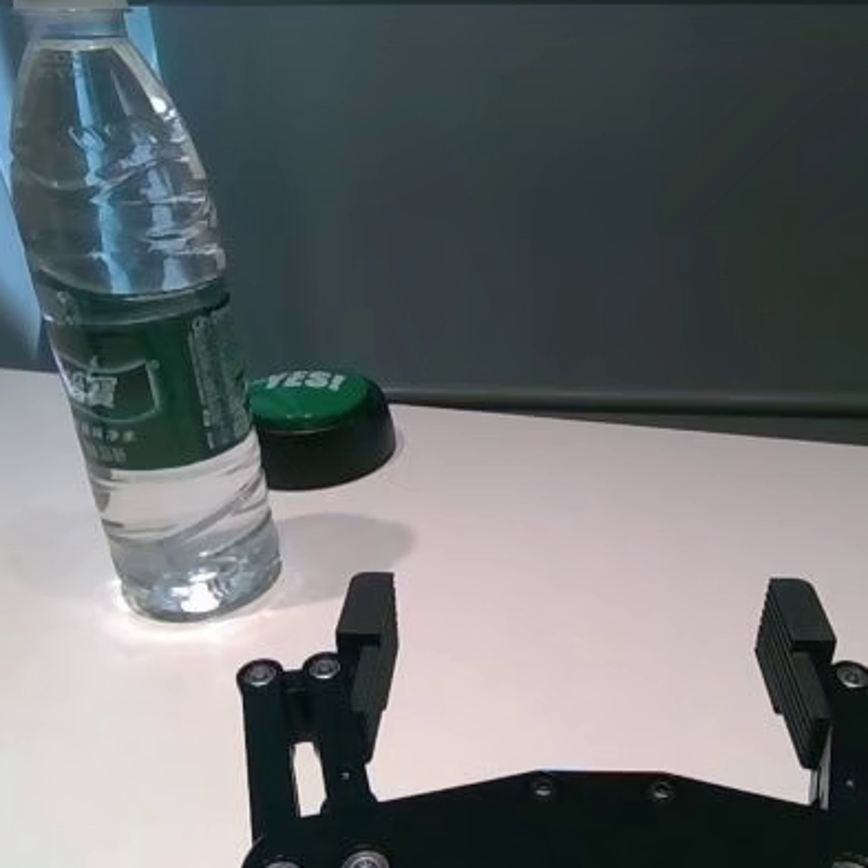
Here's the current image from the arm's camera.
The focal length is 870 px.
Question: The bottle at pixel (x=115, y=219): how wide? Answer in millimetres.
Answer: 57

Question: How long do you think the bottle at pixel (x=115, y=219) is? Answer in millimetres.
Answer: 203

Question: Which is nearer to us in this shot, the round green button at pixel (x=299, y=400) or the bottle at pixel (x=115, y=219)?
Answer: bottle

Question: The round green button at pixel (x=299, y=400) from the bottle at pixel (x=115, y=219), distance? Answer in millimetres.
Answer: 172

